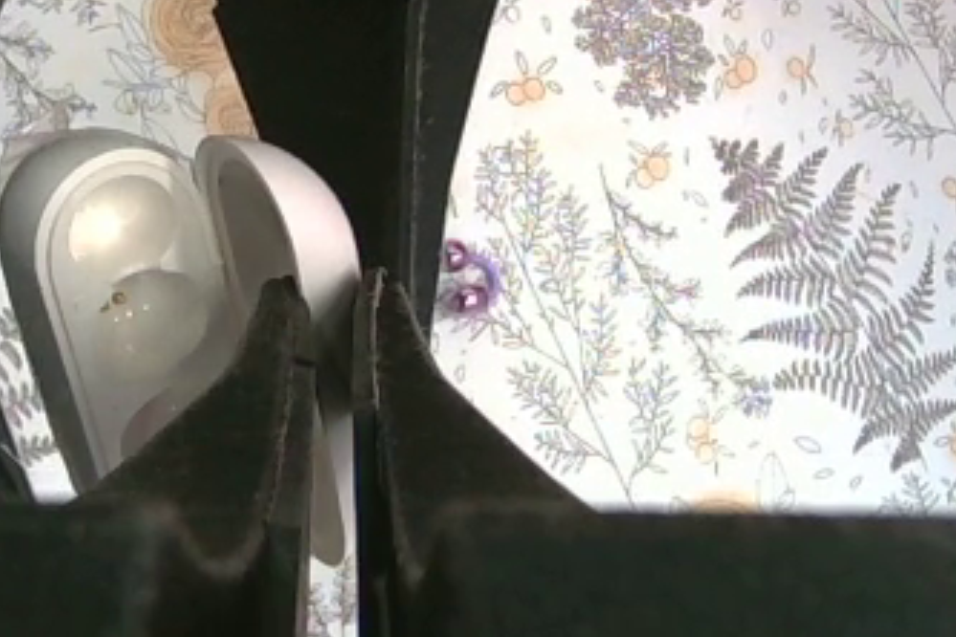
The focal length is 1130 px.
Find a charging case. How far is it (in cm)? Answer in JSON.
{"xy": [142, 253], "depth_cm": 14.8}
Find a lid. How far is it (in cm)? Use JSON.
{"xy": [282, 225], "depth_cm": 13.8}
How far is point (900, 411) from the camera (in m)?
0.469
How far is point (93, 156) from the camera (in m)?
0.143
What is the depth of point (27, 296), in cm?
14.4
